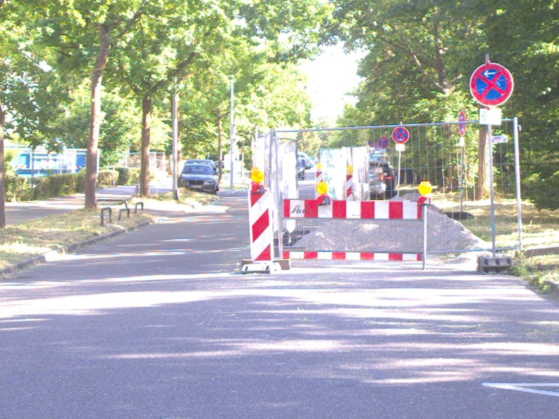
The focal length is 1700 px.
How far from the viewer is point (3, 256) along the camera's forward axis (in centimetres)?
2655

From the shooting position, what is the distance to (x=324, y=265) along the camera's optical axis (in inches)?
985

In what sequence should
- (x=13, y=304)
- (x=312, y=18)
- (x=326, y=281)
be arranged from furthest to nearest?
1. (x=312, y=18)
2. (x=326, y=281)
3. (x=13, y=304)

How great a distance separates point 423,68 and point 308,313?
2367 inches

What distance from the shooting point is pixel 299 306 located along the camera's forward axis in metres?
18.1

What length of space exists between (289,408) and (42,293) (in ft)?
36.9

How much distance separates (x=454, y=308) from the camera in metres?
17.7

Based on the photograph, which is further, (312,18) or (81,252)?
(312,18)

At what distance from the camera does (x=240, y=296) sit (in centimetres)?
1929

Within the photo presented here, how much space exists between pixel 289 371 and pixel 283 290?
7.61m

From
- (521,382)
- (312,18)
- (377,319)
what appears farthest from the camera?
(312,18)

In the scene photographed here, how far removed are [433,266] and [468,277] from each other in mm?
2289

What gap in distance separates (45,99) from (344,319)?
49.7 meters

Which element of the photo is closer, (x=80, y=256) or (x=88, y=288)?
(x=88, y=288)

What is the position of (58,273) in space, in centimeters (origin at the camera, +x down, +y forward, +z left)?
(96, 2585, 336)

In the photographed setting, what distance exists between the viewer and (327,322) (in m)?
16.2

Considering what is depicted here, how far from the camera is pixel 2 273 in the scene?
24475 mm

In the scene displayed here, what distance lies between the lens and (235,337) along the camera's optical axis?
14.9 metres

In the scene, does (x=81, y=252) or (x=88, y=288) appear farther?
(x=81, y=252)

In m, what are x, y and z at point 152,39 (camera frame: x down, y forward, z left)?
(-5.05, 50.65, 3.78)

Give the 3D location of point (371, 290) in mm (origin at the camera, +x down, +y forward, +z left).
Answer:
(952, 19949, -1087)

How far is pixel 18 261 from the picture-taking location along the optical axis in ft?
86.7

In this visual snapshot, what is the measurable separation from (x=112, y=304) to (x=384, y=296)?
305 centimetres
